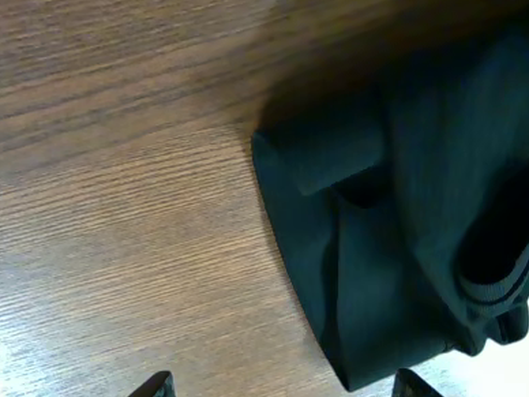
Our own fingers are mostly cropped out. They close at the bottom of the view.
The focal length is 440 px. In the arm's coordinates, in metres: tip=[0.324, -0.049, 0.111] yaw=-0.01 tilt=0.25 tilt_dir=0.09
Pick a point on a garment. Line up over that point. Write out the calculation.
Garment: at (450, 195)
Going straight down, the gripper lands at: (219, 199)
Offset right in the picture ≈ 0.104 m
Offset up in the picture ≈ 0.003 m
Picture right, in the arm's axes = (cos(yaw), sin(yaw)) = (cos(-0.01), sin(-0.01)) = (1.000, -0.010)
Picture up, in the arm's axes = (-sin(yaw), cos(yaw)) = (0.010, 1.000)
Move = offset right × picture right + offset up × picture up = 0.104 × (1.000, -0.010) + 0.003 × (0.010, 1.000) = (0.104, 0.002) m
Target = tip + move = (0.324, -0.049) + (0.104, 0.002) = (0.428, -0.047) m
Distance to move = √(0.104² + 0.002²) = 0.104 m
Already lined up (within 0.02 m)? 0.104 ≥ 0.02, so no
